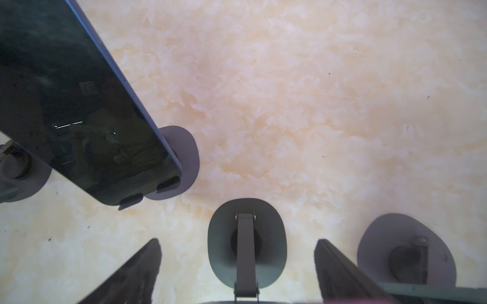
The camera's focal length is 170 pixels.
Measured from the fingertips, the dark stand at [246, 244] is 6.1 cm away.
